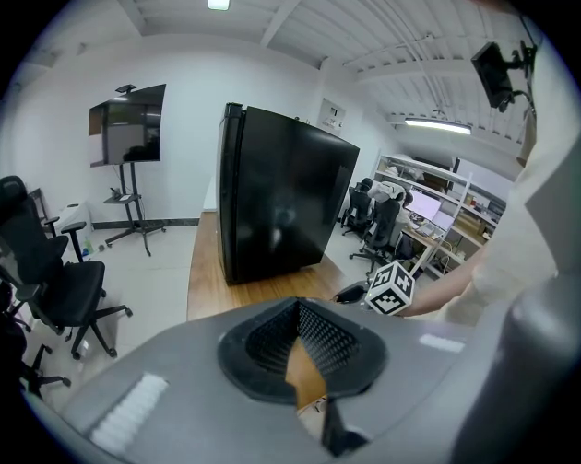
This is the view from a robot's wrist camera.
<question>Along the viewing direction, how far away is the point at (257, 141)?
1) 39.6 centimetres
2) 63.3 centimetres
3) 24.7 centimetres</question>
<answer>3) 24.7 centimetres</answer>
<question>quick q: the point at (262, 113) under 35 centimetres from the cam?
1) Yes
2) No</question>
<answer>1) Yes</answer>
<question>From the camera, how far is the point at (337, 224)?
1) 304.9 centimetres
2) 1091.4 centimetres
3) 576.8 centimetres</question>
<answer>1) 304.9 centimetres</answer>
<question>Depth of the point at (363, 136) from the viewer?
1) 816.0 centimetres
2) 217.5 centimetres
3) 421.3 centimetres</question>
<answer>2) 217.5 centimetres</answer>
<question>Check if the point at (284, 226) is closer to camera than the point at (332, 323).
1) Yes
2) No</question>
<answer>2) No</answer>
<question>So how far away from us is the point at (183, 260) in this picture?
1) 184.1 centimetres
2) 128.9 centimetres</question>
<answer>2) 128.9 centimetres</answer>
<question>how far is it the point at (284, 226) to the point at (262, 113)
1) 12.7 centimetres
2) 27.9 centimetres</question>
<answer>2) 27.9 centimetres</answer>
